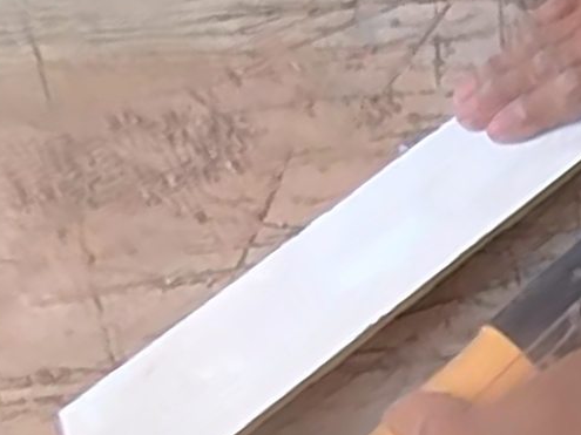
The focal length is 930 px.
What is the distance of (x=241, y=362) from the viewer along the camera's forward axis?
16.43 inches

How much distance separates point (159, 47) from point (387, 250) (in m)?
0.172

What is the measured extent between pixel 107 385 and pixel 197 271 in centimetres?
6.0

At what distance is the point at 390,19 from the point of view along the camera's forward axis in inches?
18.70

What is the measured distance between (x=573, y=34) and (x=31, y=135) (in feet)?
0.879

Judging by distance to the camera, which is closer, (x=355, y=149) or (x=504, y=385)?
(x=504, y=385)

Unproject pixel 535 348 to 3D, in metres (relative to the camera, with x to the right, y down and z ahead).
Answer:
(0.089, 0.049, 0.336)

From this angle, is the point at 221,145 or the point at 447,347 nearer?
the point at 447,347

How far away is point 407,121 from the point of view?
45.8 centimetres

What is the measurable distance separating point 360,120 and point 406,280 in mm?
100

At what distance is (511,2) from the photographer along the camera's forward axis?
18.11 inches

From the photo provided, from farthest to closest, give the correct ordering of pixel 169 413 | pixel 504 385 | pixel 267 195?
pixel 267 195 > pixel 169 413 > pixel 504 385

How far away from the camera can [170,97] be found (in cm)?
49.1

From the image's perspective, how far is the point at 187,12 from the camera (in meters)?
0.501

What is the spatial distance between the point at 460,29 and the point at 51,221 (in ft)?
0.707

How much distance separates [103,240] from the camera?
1.572 ft

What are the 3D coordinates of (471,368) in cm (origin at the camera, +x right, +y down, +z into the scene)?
(6.5, 5.5, 34.0)

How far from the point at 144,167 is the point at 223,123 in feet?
0.136

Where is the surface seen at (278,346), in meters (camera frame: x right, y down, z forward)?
(-0.002, 0.053, 0.411)

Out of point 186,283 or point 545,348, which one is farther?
point 186,283

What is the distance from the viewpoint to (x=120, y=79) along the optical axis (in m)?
0.501

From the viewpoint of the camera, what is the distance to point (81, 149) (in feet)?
1.616

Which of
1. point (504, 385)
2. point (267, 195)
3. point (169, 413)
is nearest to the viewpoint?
point (504, 385)
